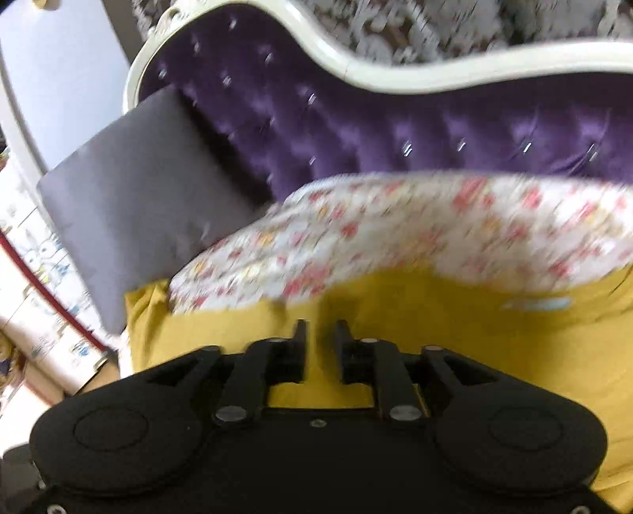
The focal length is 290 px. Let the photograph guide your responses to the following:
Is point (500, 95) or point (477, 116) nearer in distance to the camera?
point (500, 95)

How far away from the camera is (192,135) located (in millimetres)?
484

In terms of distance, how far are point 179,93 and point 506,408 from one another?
672 millimetres

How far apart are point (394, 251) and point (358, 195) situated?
0.148m

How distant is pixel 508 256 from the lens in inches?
9.32

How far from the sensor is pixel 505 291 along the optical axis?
210 mm

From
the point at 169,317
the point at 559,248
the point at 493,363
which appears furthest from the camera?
the point at 169,317

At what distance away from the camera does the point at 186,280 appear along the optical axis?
0.446m

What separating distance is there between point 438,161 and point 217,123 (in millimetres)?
442

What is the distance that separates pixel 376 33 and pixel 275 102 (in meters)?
0.233

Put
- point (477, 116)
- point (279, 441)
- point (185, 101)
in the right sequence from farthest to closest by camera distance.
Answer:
point (185, 101) → point (477, 116) → point (279, 441)

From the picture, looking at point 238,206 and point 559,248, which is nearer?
point 559,248

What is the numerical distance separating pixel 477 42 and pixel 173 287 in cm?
59.6

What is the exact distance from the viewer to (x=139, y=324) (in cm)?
39.2

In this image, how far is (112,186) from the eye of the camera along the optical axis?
41.3cm

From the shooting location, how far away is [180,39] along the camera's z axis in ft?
1.543

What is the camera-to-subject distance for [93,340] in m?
0.667

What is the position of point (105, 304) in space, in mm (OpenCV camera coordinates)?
(-380, 80, 420)

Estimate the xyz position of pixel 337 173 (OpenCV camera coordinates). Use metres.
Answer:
(0.033, -0.158, 0.529)

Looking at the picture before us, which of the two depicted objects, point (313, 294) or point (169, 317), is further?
point (169, 317)

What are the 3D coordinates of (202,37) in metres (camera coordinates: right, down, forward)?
(-0.249, -0.472, 0.458)

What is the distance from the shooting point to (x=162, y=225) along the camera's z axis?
45.1 cm

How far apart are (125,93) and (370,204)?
0.638m
